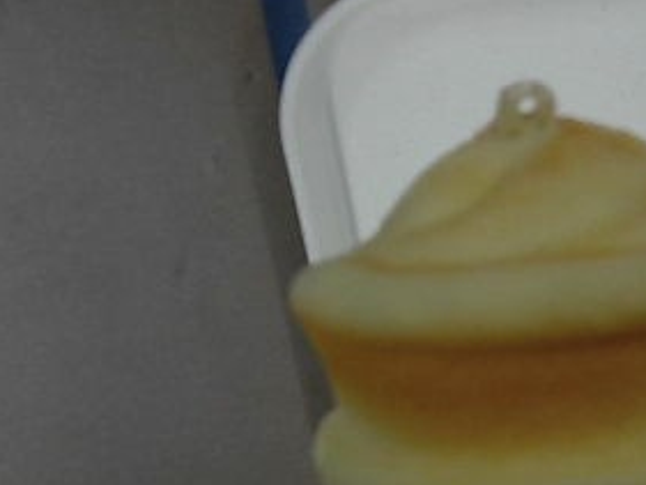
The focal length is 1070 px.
Point (102, 343) or point (608, 65), which one's closer? point (608, 65)
What distance is point (129, 1) from the camera at? I need it in inches. A rough figure will do. 10 inches
quick q: point (164, 483) farther from cam than point (447, 33)? Yes or no? yes
Please report the distance between the lens and point (74, 228). I need it in inches. A rough figure will do. 11 inches
Compute the depth of point (127, 474) in camera coordinates. I need it in inches. A rough figure will do. 12 inches
Please estimate how far point (129, 1) lies from point (164, 483). I need it in inches. A rough figure will do. 5 inches
Say how far point (127, 474) is from point (447, 33). I need it in inches. A rough figure will do. 6 inches
